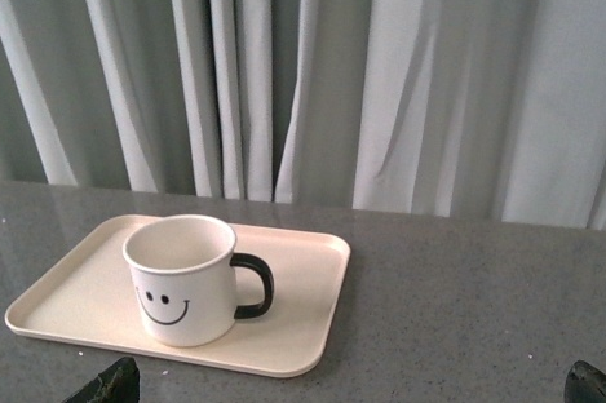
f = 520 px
**Question:** Do we move right or left to line up with the mug at (182, 310)?
(A) left
(B) right
**Answer:** (A)

**Question:** What's the remaining forward stroke to the mug at (182, 310)?
(A) 526 mm
(B) 268 mm
**Answer:** (B)

